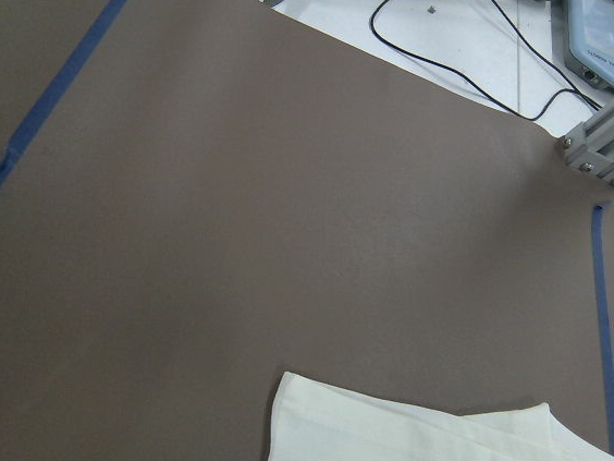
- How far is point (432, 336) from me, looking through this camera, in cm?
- It's about 30.9 centimetres away.
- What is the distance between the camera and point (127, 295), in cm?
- Its depth is about 26.2 centimetres.
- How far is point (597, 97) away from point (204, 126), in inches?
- Best guess: 24.0 inches.
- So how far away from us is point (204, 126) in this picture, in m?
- Around 0.328 metres.
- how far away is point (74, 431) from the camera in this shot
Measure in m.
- 0.226 metres from the camera.
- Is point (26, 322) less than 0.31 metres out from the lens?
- Yes
